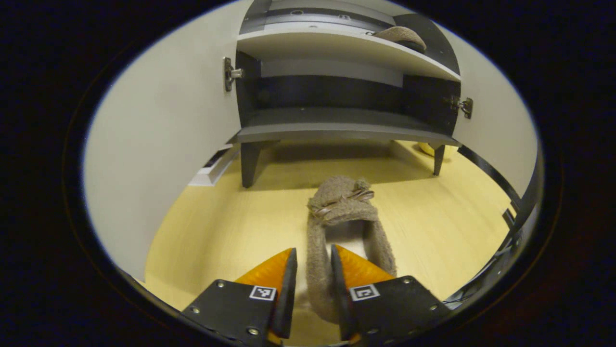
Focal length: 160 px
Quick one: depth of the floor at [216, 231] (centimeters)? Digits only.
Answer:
19.4
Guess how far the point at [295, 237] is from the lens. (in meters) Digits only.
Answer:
0.195
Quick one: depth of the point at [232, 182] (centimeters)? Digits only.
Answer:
29.0
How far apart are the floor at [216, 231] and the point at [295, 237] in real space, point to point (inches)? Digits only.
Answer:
4.9
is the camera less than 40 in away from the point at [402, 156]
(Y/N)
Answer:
Y
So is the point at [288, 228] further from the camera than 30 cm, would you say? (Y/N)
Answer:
N
